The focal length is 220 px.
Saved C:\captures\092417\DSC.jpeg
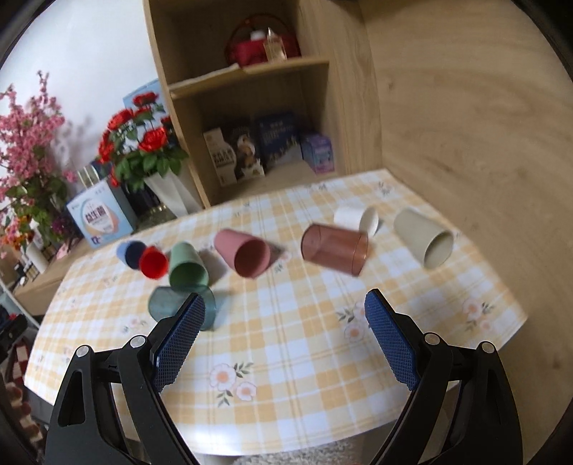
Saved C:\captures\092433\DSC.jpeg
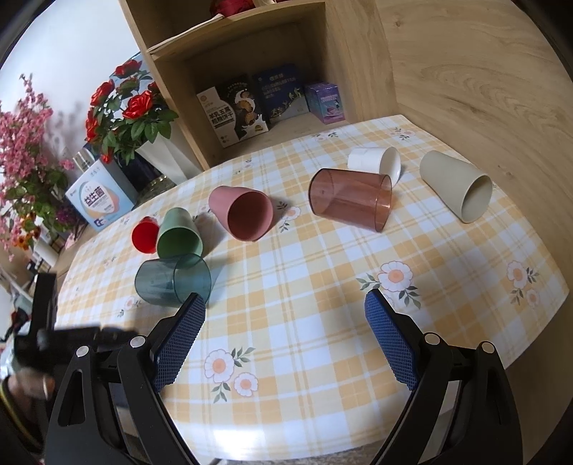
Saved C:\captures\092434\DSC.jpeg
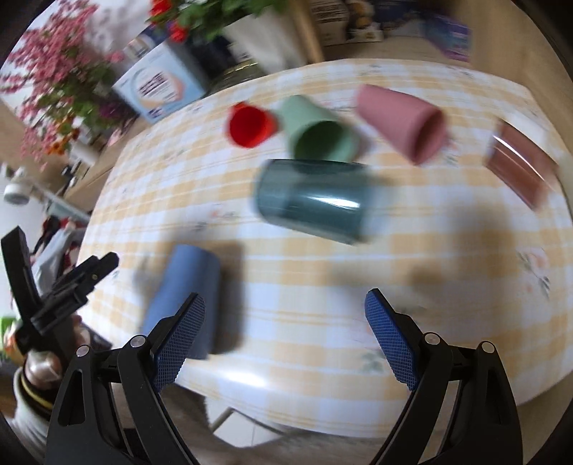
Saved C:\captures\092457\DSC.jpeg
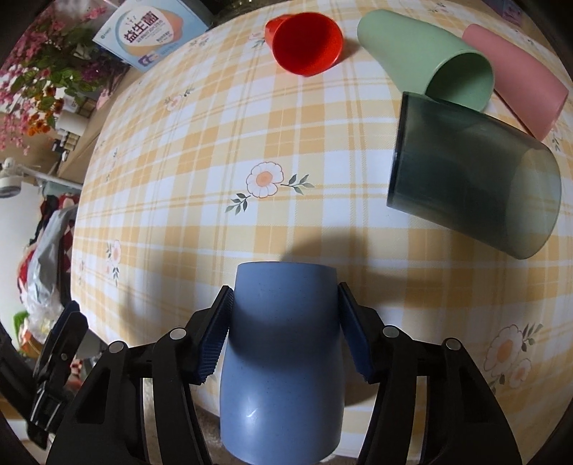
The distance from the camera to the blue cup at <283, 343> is 0.086 meters.
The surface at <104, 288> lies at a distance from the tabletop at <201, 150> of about 0.261 meters.
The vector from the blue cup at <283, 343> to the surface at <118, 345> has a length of 0.069 meters.
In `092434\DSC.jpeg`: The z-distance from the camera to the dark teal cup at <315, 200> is 0.166 meters.
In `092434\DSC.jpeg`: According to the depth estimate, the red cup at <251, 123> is 0.295 meters from the camera.
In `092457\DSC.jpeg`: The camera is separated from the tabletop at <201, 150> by 0.200 meters.
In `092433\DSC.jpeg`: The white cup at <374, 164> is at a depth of 0.276 meters.
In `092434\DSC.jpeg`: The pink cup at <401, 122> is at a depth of 0.170 meters.
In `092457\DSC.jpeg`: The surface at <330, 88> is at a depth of 0.157 meters.
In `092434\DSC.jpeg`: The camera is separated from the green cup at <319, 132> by 0.243 meters.
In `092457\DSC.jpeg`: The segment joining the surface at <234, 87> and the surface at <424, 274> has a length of 0.251 meters.
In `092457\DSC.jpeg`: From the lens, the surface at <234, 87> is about 0.201 meters away.
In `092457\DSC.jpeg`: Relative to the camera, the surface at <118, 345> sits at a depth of 0.061 meters.
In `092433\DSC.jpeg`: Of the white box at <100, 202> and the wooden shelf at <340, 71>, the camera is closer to the wooden shelf.
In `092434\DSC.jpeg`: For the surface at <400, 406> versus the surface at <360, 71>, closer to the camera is the surface at <400, 406>.
